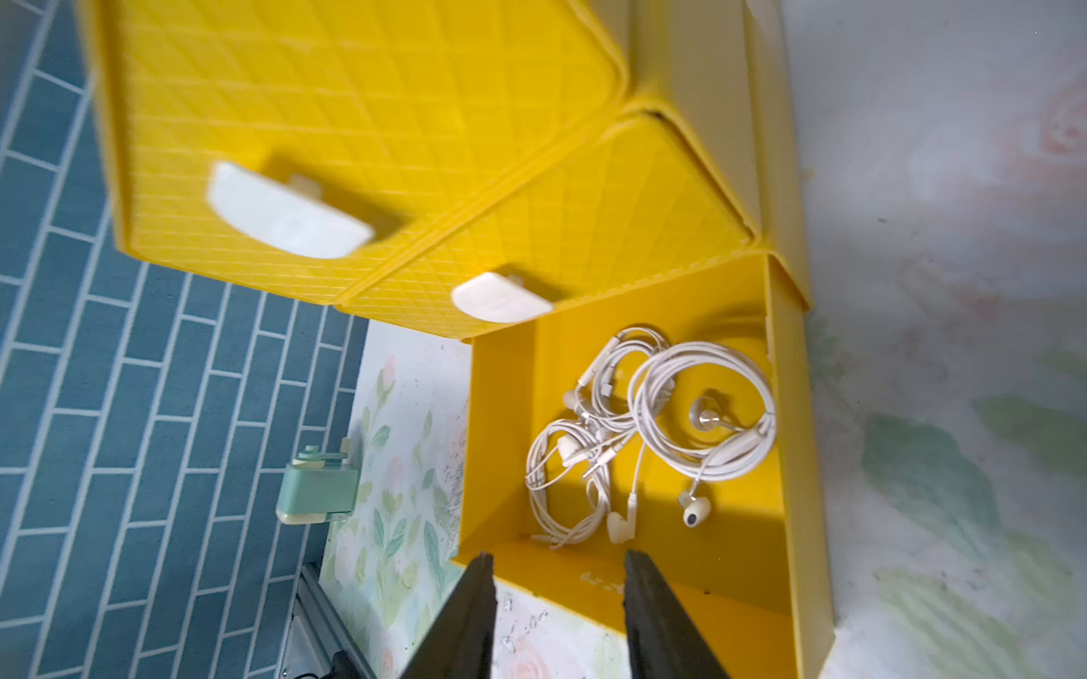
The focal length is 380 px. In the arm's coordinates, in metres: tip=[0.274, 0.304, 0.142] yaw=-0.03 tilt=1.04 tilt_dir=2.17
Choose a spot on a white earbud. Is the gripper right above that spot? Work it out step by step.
White earbud: at (696, 505)
Spot straight below the gripper: (743, 531)
Gap right in the picture: about -0.018 m
Gap up in the picture: about 0.009 m
Picture right, in the arm's axes = (cos(yaw), sin(yaw)) = (cos(-0.03), sin(-0.03)) = (1.000, -0.030)
Picture up, in the arm's axes = (-sin(yaw), cos(yaw)) = (0.030, 1.000)
Move = gap right * picture right + gap up * picture up = -0.018 * (1.000, -0.030) + 0.009 * (0.030, 1.000) = (-0.018, 0.010) m
Goal = tip + move = (0.274, 0.304) + (-0.018, 0.010) = (0.256, 0.314) m
Length of the move = sqrt((-0.018)^2 + 0.010^2) = 0.021 m
Lined up (within 0.02 m)? 0.021 >= 0.02, so no
